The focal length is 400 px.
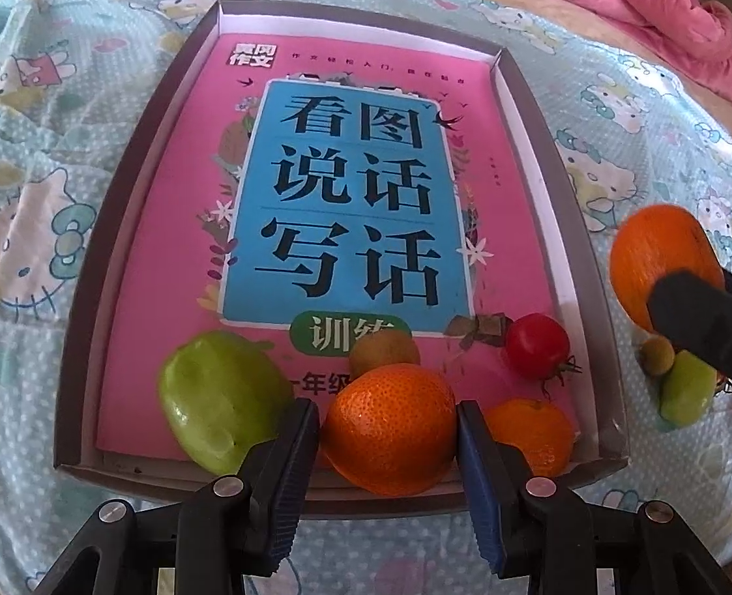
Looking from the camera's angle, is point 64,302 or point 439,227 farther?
point 439,227

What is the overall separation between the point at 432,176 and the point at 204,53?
17.6 centimetres

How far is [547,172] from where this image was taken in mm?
214

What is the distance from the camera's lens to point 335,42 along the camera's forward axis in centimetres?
25.3

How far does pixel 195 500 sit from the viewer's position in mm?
71

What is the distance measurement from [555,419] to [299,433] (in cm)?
9.7

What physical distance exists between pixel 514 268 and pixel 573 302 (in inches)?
1.42

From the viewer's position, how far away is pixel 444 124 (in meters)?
0.238

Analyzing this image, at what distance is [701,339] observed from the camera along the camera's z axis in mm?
75

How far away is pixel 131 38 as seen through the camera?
22.6cm

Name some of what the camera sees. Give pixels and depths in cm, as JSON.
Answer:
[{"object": "green fruit", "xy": [684, 395], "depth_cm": 17.9}, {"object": "red tomato", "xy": [536, 344], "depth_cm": 15.9}, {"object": "small brown fruit", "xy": [381, 349], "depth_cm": 14.4}, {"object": "small yellow fruit", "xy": [658, 354], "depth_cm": 19.4}, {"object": "small orange", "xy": [531, 434], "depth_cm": 12.9}, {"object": "shallow grey tray", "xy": [98, 277], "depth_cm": 13.6}]

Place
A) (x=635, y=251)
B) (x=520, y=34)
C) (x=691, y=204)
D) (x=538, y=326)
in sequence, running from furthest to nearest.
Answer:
(x=520, y=34) > (x=691, y=204) > (x=538, y=326) > (x=635, y=251)

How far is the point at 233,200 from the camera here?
0.182 meters

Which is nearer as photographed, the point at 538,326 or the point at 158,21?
the point at 538,326

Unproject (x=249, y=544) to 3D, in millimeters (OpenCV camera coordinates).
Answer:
(-23, 48, 65)

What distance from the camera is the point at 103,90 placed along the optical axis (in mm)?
200

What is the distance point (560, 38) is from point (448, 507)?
1.722 ft

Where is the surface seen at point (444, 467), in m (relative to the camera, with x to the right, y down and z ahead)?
(0.022, 0.049, 0.107)
